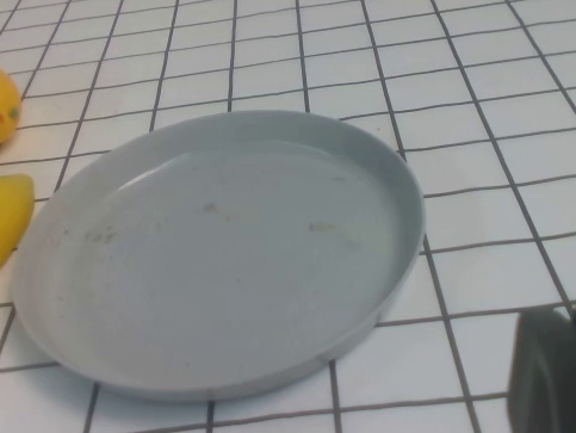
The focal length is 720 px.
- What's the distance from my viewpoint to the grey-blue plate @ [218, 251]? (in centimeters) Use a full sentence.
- From the lens, the grey-blue plate @ [218, 251] is about 35.6cm away.
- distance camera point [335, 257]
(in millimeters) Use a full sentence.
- The estimated depth of point [335, 257] from the camera is 341mm.
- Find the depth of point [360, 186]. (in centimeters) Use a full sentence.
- From the viewpoint of this photo, point [360, 186] is 38.0cm away.
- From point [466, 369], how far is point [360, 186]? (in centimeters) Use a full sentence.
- The Euclidean distance from point [466, 369] to point [360, 186] measures 12.7cm.
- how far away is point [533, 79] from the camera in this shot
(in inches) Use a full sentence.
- Point [533, 79] lies at roughly 17.6in from the camera.
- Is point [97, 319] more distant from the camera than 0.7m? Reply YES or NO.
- NO
